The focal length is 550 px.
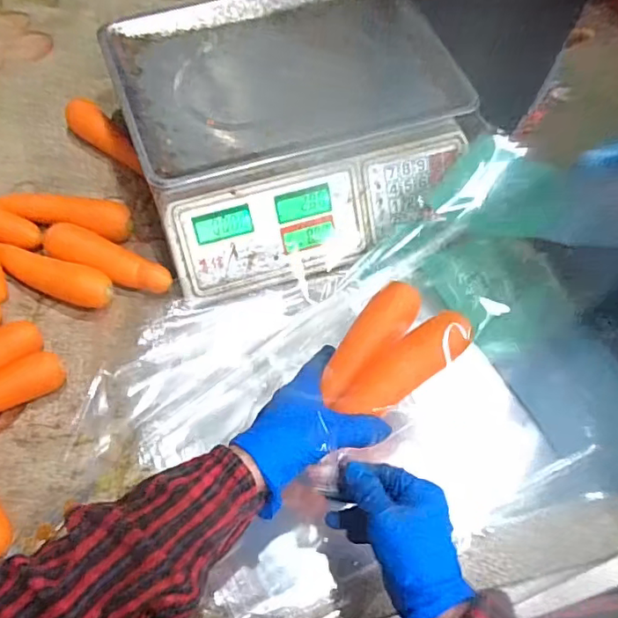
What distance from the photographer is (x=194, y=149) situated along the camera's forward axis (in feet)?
1.78

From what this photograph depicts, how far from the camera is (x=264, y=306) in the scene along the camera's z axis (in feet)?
1.79

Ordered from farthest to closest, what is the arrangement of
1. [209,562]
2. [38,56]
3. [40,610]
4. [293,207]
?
[38,56], [293,207], [209,562], [40,610]

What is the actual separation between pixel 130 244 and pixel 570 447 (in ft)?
1.57

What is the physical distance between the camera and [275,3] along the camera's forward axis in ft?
2.09

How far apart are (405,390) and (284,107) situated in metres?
0.32

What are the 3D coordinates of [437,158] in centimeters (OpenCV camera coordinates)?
(12.7, -14.5, 59.6)

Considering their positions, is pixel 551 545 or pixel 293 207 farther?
pixel 293 207

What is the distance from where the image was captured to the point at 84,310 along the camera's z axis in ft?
1.81

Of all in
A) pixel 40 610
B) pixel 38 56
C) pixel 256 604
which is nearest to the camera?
pixel 40 610

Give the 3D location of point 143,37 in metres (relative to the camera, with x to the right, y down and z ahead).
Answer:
(-0.173, -0.272, 0.606)

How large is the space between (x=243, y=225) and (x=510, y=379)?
290mm

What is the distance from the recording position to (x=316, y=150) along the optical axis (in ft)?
1.84

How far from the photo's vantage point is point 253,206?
0.55 metres

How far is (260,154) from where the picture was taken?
1.798ft

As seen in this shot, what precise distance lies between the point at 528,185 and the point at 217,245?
0.30m

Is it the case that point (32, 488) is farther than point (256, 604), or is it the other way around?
point (32, 488)

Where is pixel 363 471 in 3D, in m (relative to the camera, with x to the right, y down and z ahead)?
(0.039, 0.119, 0.391)

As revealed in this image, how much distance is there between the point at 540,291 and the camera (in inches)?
22.07

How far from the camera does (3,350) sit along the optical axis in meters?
0.51

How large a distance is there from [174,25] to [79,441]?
0.44 meters

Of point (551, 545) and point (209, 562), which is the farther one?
point (551, 545)

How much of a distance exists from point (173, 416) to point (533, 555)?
13.18 inches
